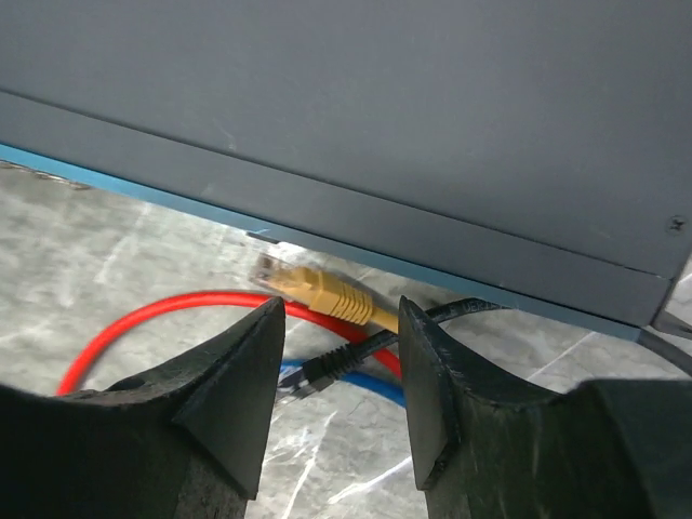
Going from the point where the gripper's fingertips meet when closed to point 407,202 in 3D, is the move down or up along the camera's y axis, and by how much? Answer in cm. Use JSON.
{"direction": "up", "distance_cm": 3.4}

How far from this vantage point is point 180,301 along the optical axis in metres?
0.181

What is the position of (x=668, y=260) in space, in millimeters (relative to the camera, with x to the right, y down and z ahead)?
(87, 1, 116)

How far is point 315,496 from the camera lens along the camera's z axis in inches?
7.87

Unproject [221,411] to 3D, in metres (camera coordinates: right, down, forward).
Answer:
(-0.026, 0.030, 0.082)

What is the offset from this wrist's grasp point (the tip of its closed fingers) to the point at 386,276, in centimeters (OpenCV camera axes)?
(1.8, -1.1, 2.1)

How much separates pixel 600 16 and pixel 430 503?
12.0cm

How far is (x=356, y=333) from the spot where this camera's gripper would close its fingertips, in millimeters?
30

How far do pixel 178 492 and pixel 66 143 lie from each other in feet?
0.363

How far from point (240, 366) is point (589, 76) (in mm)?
112

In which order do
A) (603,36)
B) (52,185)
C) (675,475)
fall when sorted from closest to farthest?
(675,475), (603,36), (52,185)

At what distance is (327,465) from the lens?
19.5 cm

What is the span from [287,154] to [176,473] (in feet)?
0.276

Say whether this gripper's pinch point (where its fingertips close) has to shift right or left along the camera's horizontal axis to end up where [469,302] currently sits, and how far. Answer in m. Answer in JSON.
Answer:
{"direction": "right", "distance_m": 0.051}

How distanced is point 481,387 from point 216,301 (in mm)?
132

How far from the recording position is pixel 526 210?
117mm

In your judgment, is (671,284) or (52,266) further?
(52,266)

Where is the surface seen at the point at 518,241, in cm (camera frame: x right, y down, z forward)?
(4.6, -0.4, 11.9)

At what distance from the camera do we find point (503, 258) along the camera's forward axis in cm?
12.0

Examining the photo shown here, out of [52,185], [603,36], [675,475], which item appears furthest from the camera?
[52,185]

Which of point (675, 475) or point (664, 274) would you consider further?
point (664, 274)

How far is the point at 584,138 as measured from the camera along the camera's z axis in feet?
0.364

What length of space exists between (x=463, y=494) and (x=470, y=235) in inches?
2.78

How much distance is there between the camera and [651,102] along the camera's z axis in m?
0.107

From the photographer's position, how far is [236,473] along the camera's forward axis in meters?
0.092

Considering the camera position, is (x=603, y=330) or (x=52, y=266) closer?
(x=603, y=330)

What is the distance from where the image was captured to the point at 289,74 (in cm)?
11.5
